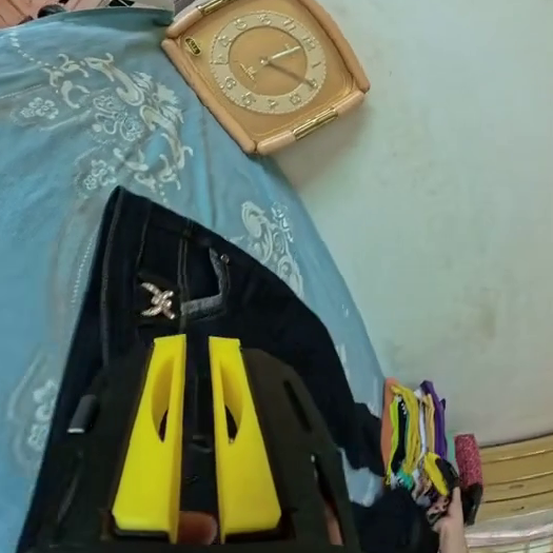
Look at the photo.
If you stretched a string from the surface at (226, 226) straight to the surface at (21, 169), how long would it be? A rough figure will do. Tell me briefly.

They're about 44 cm apart.

How far is it from the surface at (317, 102) over to the surface at (313, 153)? A rough figure will do. Tell me briefly.

Around 23 cm.

Depth to the surface at (317, 102), please. A rough figure will do. Tell me briefly.

About 93 cm.

Which is the far one, the surface at (313, 153) or the surface at (226, 226)? Tell me briefly.

Looks like the surface at (313, 153).

The surface at (21, 169): how much farther than the surface at (5, 326)? A rough figure will do. Tell me briefly.

Looks like 7 cm.

How far away does the surface at (68, 341) sit from the point where this was shot? A rough figure will do. Tell me briefly.

The camera is 27 cm from the surface at (68, 341).

What is the Euclidean distance between the surface at (5, 326) and the surface at (68, 341)? A rough figure will do. Tell me briefly.

roughly 8 cm

